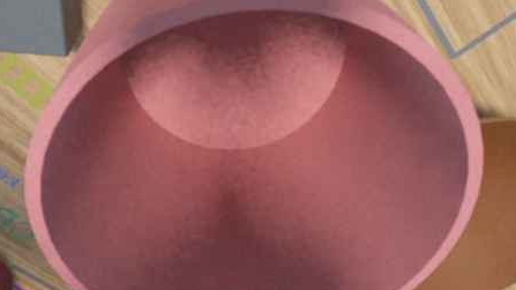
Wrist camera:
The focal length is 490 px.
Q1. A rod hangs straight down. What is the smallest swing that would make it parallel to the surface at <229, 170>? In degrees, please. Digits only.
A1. 6

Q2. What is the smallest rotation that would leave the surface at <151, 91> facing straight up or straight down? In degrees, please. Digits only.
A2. 0

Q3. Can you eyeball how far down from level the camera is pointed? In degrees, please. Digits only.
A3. 56

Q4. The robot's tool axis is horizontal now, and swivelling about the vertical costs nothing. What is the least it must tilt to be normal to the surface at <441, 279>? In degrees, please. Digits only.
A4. 33

